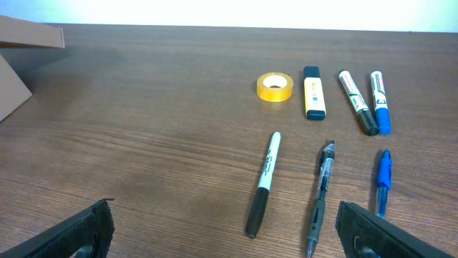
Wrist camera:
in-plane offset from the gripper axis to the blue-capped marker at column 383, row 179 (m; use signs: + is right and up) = 0.159, -0.074
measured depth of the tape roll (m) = 0.363
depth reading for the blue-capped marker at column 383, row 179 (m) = 0.235
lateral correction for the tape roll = right
